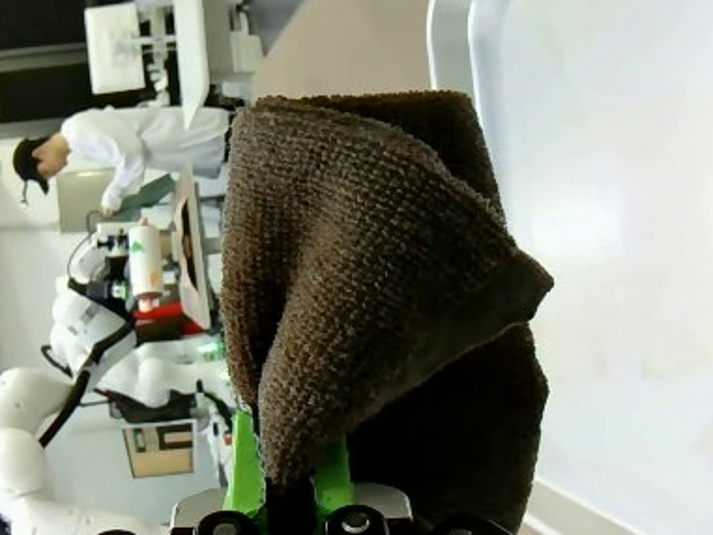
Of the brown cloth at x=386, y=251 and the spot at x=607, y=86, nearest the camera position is the brown cloth at x=386, y=251.
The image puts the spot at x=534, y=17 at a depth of 1.3 feet.
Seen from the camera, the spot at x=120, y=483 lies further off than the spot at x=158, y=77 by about 2.7 feet.
